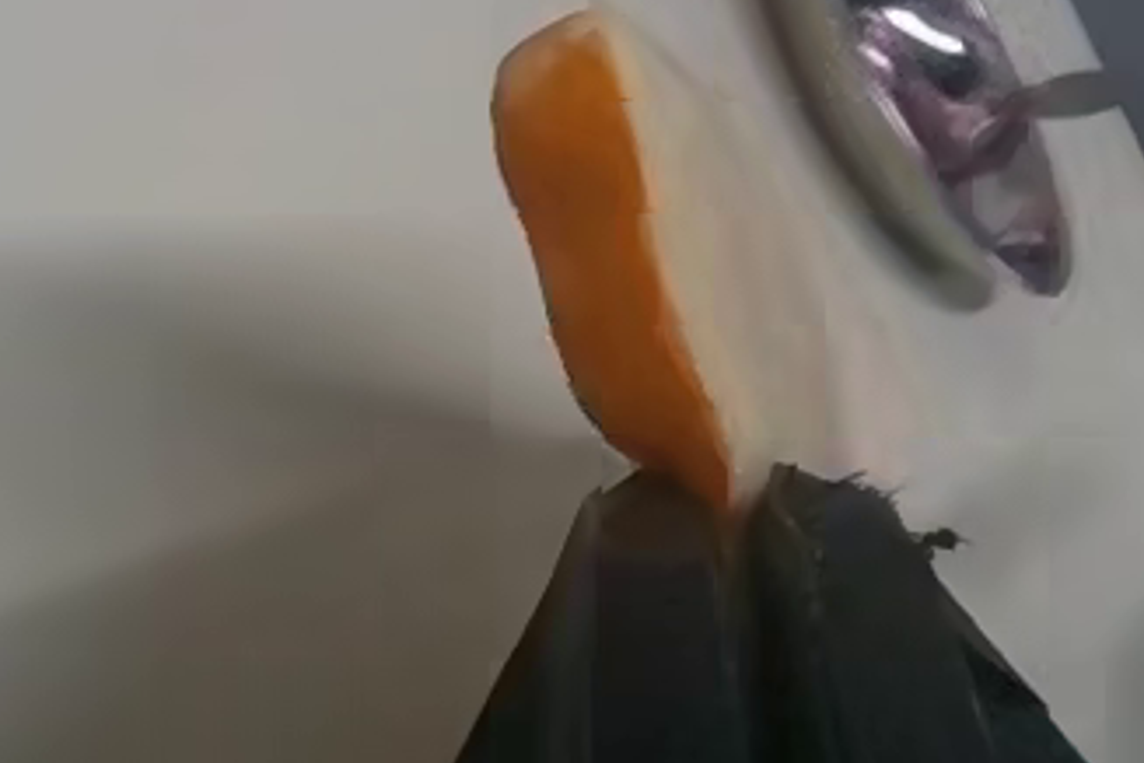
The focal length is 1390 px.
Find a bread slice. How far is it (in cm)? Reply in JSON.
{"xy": [690, 344], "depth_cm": 8.4}
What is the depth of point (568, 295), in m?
0.085
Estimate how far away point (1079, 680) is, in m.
0.331
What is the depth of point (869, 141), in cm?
32.4
